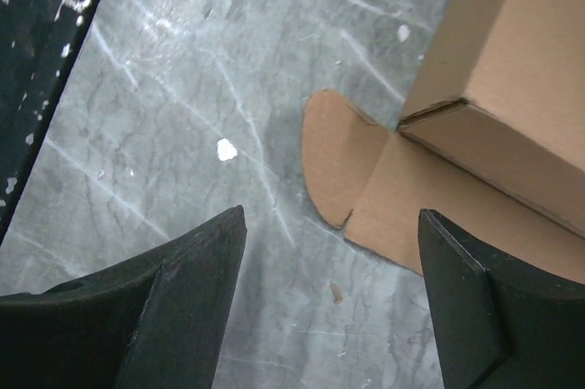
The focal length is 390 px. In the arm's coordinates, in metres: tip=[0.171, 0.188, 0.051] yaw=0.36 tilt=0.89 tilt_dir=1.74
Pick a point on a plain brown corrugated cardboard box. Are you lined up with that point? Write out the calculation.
Plain brown corrugated cardboard box: pixel (562, 101)
Spot straight below the gripper: (315, 209)
Gap right in the picture ~ 0.082 m
Gap up in the picture ~ 0.044 m
Picture right, in the arm's axes = (cos(yaw), sin(yaw)) = (cos(0.36), sin(0.36)) = (0.936, 0.352)
Picture up, in the arm's axes = (-sin(yaw), cos(yaw)) = (-0.352, 0.936)
Move = gap right * picture right + gap up * picture up = 0.082 * (0.936, 0.352) + 0.044 * (-0.352, 0.936) = (0.061, 0.070) m
Target = tip + move = (0.171, 0.188) + (0.061, 0.070) = (0.232, 0.258) m
Distance to move = sqrt(0.061**2 + 0.070**2) = 0.093 m
Lined up (within 0.02 m)? 0.093 >= 0.02, so no
